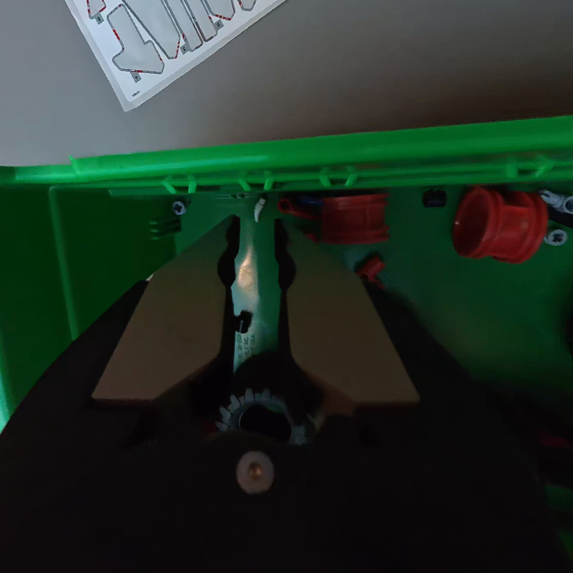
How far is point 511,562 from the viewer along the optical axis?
4.9cm

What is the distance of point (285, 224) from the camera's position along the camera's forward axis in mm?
124

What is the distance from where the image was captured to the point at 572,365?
0.586 feet

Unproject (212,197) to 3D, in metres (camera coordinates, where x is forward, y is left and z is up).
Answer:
(0.164, 0.040, 0.049)

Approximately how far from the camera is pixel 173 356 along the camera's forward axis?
0.239 ft

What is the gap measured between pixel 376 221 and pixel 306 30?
0.10m

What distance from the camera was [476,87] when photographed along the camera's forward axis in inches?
5.57

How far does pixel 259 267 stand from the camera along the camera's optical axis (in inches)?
6.93

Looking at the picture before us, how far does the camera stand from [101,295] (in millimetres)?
122

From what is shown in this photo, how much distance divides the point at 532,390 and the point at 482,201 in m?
0.11

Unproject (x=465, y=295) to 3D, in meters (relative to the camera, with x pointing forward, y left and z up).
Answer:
(0.171, -0.089, -0.002)

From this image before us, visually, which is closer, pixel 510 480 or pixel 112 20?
pixel 510 480

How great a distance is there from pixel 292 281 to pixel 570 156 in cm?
7.2

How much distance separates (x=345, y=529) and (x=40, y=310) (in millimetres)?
102

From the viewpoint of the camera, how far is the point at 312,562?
4.6 cm

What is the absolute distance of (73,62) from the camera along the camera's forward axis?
0.15m

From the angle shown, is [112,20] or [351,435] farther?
[112,20]

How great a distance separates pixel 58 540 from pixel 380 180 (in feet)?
0.34

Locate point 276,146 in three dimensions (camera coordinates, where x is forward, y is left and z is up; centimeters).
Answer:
(6.1, 0.2, 2.9)

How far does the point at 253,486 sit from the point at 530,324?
0.564 ft
